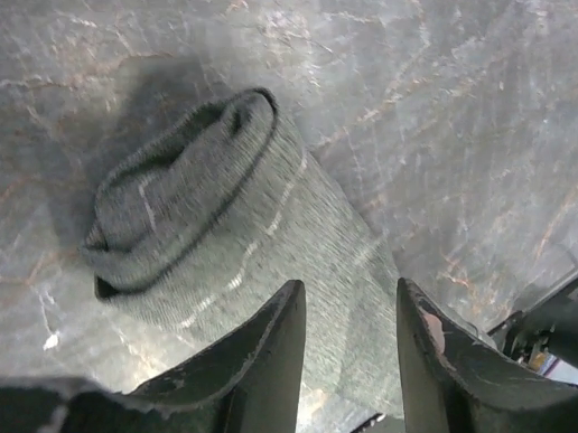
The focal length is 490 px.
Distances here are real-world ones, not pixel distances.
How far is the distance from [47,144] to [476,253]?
11.43 inches

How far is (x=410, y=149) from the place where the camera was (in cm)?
25.5

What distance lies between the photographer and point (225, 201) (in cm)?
15.5

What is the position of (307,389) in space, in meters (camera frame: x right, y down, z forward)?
(0.011, 0.099, 0.276)

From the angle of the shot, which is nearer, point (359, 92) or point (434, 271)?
point (359, 92)

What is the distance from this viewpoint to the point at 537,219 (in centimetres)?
39.6

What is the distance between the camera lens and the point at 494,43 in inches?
10.46

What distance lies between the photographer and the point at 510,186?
34.1cm

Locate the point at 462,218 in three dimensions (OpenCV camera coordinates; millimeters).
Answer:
(117, 1, 314)

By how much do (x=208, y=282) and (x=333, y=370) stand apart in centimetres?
11.3

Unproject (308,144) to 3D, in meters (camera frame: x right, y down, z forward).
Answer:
(0.009, -0.031, 0.211)

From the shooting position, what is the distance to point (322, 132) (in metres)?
0.214

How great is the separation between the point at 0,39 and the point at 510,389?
146 mm

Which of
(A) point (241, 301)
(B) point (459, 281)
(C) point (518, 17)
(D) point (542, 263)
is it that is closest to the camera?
(A) point (241, 301)

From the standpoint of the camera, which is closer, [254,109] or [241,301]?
[254,109]

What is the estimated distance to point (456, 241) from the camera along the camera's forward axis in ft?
1.051

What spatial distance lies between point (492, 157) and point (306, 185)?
0.188 metres

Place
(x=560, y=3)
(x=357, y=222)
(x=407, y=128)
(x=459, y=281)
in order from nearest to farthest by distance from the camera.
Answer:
(x=357, y=222) → (x=407, y=128) → (x=560, y=3) → (x=459, y=281)

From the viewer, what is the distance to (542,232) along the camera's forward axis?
1.355 ft

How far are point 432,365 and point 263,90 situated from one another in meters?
0.128

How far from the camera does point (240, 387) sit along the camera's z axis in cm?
7.0

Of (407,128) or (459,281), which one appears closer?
(407,128)

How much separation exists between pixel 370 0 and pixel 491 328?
12.88 inches
